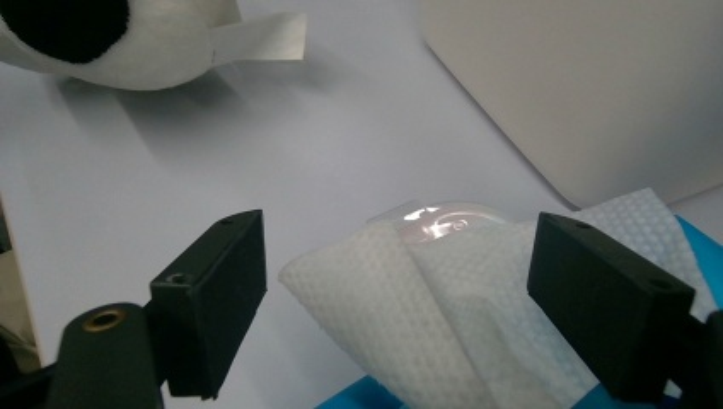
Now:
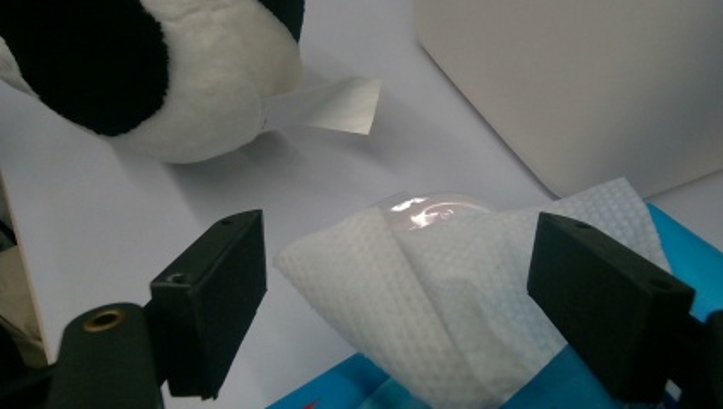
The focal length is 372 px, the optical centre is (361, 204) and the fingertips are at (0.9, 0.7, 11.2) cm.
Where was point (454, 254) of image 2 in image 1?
[469, 269]
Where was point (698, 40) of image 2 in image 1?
out of view
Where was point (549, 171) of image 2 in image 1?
[564, 178]
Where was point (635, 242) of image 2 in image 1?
[666, 260]
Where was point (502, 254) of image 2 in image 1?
[520, 269]
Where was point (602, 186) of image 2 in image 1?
[627, 197]
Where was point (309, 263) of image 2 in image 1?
[318, 280]
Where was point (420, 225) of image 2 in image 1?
[432, 237]
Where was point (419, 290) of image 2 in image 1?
[438, 313]
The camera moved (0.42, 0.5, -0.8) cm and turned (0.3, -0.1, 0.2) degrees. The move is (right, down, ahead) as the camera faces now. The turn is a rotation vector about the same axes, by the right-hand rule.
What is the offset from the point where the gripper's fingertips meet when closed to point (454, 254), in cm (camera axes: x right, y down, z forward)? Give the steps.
Same point in image 1: (469, 269)
Lens distortion: small
Corrected for the turn = (469, 269) rotated by (-0.3, 0.1, -0.2) degrees = (470, 271)
Shift in y = 271 − 254 = 17 px
Pixels from centre = 271 − 204 = 67 px
Depth = (focal length × move down − pixels from centre × move ahead) ÷ shift = (372 × 0.5 − 67 × (-0.8)) ÷ 17 = (186 − (-53.6)) ÷ 17 = 239.6 ÷ 17 = 14.1 cm
Right of the camera = (x − centre x) × depth ÷ focal length = (454 − 361) × 14.1 ÷ 372 = 3.5 cm
Down from the camera = (y − centre y) × depth ÷ focal length = (254 − 204) × 14.1 ÷ 372 = 1.9 cm
Offset = (right, down, depth) − fingertips = (3.5, 1.9, 14.1) − (0.9, 0.7, 11.2) = (2.6, 1.2, 2.9) cm
Would the fingertips close on that exact spot? no
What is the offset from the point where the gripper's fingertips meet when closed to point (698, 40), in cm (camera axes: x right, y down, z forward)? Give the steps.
Same point in image 1: out of view, so can't triangulate
Depth by eye ≈ 13.2 cm
Right of the camera = (x − centre x) × depth ÷ focal length = (698 − 361) × 13.2 ÷ 372 = 12.0 cm
Down from the camera = (y − centre y) × depth ÷ focal length = (40 − 204) × 13.2 ÷ 372 = -5.8 cm
Offset = (right, down, depth) − fingertips = (12.0, -5.8, 13.2) − (0.9, 0.7, 11.2) = (11.1, -6.5, 2.0) cm
Would the fingertips close on that exact spot? no
